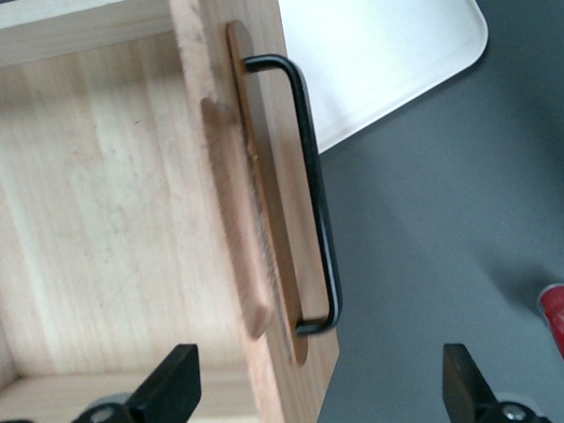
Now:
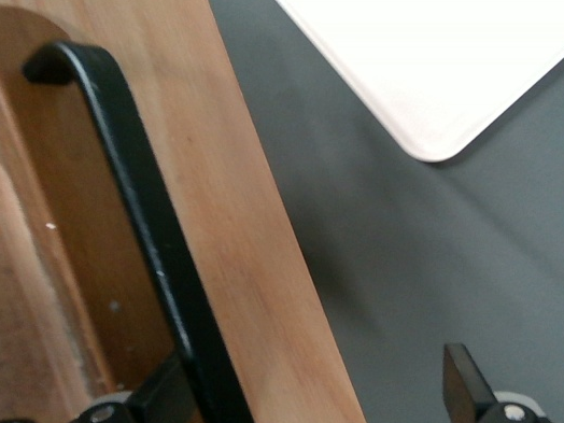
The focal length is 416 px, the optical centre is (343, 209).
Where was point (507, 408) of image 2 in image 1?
on the gripper
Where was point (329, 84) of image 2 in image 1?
hidden
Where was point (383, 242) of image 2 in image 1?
hidden
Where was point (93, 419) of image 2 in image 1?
on the gripper
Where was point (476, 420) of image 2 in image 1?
on the gripper
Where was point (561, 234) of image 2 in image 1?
[361, 222]
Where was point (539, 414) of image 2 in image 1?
on the gripper
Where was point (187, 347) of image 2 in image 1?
on the gripper
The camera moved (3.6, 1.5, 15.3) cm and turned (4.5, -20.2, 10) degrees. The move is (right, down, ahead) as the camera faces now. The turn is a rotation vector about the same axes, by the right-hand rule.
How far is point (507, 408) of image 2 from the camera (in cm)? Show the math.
In image 1: it moves with the camera, so can't triangulate
Estimated depth: about 9.7 cm
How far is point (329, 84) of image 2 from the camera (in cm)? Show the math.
In image 1: hidden, so can't triangulate
Estimated depth: about 37.8 cm
